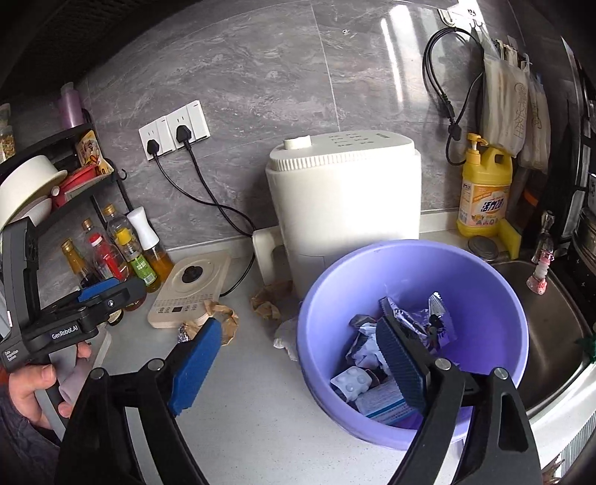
Prompt: How much more depth does the point at [226, 161] have than the point at [392, 73]?
Response: around 130 mm

Prompt: Need the closer of the point at [424, 430] and the yellow detergent bottle at [484, 190] to the camera.
Response: the point at [424, 430]

Prompt: From where the camera stands, is the point at [365, 198] or the point at [253, 115] closer?
Response: the point at [365, 198]

Prompt: Give me the range from the camera to the point at [431, 265].
Response: around 213 mm

Prompt: So how far away from us is the point at [437, 272] in this picture?
Response: around 211 mm

Prompt: I need the actual distance from the point at [253, 115] to the yellow detergent bottle at [484, 190], not the on-screen one.
Response: around 499 mm

